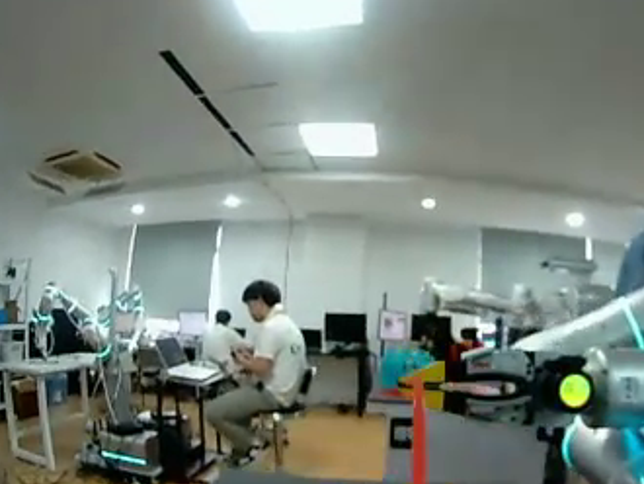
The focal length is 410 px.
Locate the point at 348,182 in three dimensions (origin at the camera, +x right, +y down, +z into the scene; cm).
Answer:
(24.8, -60.6, 418.5)

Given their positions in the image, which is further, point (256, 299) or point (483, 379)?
point (256, 299)

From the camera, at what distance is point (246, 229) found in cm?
582.6

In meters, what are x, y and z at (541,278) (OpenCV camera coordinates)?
(2.807, 0.383, 4.795)

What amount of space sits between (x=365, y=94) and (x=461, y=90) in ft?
2.071

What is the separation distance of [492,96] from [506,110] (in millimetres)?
212

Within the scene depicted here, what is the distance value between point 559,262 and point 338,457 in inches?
88.99

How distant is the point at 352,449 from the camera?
3.173m

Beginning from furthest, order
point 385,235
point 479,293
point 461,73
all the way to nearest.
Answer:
point 385,235 → point 461,73 → point 479,293

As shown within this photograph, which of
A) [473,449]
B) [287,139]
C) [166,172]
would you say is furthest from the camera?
[166,172]

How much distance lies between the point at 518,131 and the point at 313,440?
319.3 centimetres

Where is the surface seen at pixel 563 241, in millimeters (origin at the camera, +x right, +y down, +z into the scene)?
(3136, -137, 4829)

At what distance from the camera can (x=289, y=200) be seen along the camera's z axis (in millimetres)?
4934

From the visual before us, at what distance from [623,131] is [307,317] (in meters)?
4.184

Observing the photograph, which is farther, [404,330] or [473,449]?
[404,330]

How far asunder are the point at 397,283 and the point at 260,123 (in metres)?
2.845

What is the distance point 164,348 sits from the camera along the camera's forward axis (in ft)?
8.297

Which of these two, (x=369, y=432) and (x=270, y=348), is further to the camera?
(x=369, y=432)

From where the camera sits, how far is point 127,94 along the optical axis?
262.9 cm

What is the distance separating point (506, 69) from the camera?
2168mm

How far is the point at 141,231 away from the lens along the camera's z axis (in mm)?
6246

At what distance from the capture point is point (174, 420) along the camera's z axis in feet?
8.411

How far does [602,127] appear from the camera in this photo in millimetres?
2495
